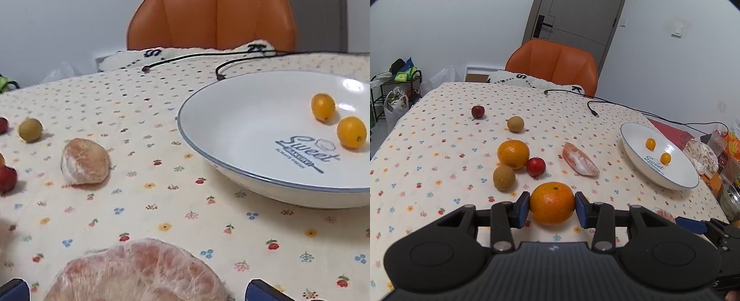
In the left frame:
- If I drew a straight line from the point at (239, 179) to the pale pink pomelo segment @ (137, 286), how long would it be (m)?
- 0.082 m
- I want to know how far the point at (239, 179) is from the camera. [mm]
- 189 mm
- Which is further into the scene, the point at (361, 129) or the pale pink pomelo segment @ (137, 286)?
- the point at (361, 129)
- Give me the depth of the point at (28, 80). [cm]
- 181.5 cm
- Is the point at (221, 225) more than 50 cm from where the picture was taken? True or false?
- false
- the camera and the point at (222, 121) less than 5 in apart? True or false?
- false
